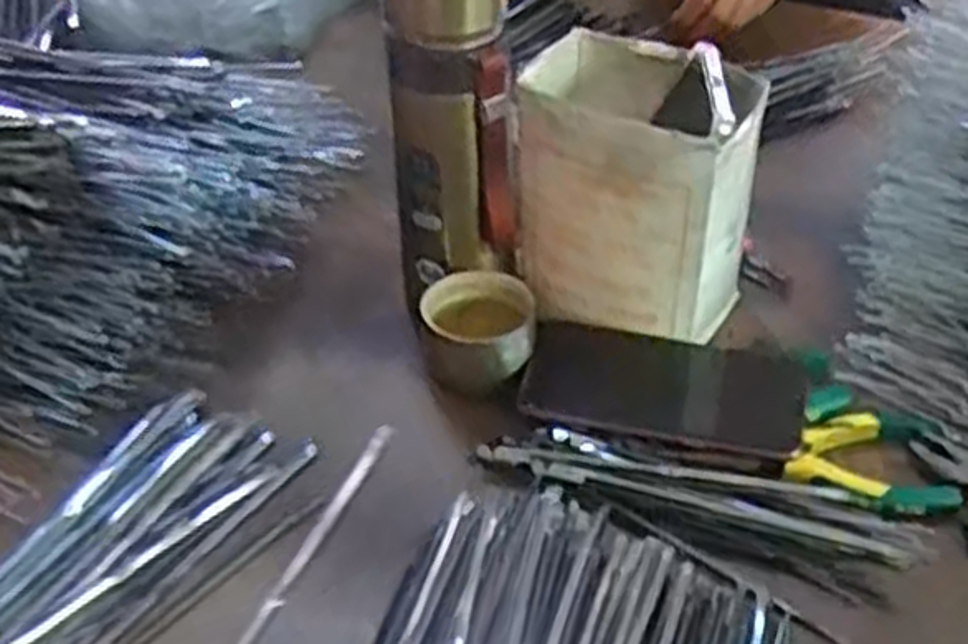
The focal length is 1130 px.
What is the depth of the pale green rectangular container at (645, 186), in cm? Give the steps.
Edge pixels: (641, 39), (641, 336)
True size ≈ 17.2 cm
Apparent size = 336 - 39 = 297 px
Distance = focal length × true size / apparent size = 1130 × 17.2 / 297 = 65.4 cm
